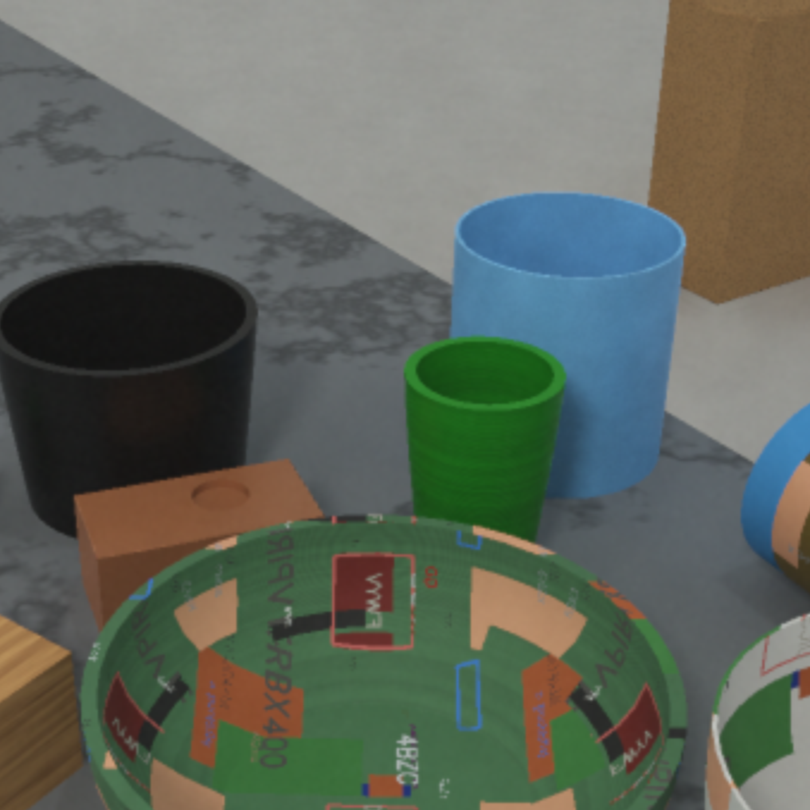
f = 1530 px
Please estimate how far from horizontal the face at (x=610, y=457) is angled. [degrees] 90°
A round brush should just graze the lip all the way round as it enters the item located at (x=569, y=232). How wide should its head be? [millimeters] 80 millimeters
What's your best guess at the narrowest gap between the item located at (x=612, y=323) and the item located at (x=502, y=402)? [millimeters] 28 millimeters
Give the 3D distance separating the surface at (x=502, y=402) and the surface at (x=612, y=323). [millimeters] 52 millimeters
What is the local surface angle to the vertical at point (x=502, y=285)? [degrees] 0°
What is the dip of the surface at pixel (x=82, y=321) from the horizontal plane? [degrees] 84°
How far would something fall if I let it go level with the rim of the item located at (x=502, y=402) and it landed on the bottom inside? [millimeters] 73 millimeters
